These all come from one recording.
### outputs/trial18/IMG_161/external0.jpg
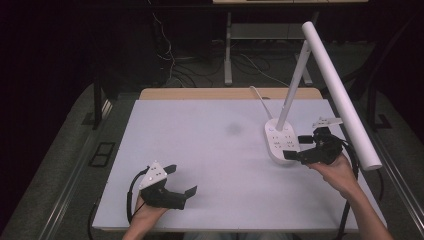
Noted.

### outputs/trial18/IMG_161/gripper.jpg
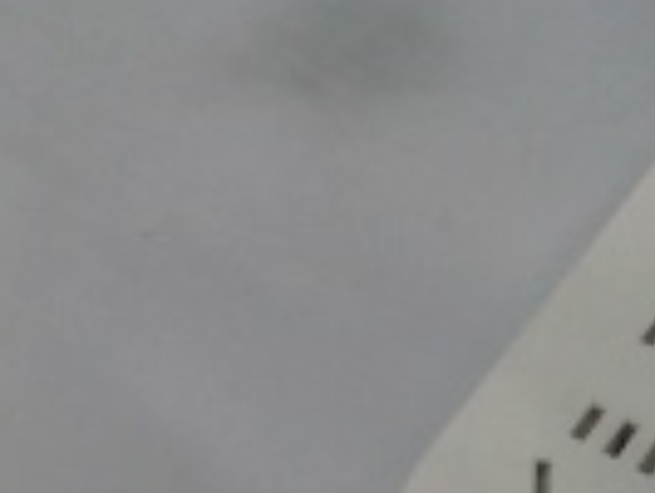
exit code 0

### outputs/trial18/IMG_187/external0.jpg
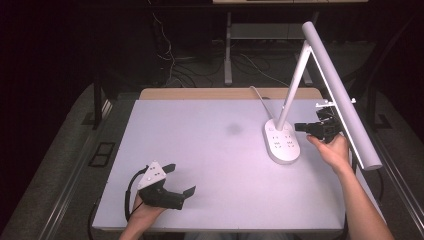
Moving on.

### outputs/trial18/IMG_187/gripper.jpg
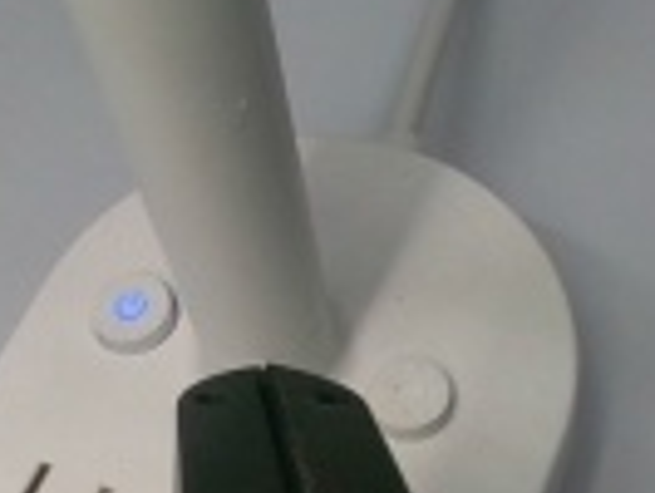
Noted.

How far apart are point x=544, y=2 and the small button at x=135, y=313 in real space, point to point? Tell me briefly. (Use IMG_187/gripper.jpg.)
Straight-line distance, point x=544, y=2 to the small button at x=135, y=313: 13.2cm.
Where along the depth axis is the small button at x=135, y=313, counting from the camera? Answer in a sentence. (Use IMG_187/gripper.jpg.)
The small button at x=135, y=313 lies at roughly 19.1cm from the camera.
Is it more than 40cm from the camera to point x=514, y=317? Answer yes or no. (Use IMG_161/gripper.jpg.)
no
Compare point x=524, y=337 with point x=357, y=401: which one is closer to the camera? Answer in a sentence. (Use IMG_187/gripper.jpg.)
Of point x=524, y=337 and point x=357, y=401, the shallower in depth is point x=357, y=401.
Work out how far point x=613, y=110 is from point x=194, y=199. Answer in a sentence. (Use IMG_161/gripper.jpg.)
From point x=613, y=110 to point x=194, y=199 it is 10.8cm.
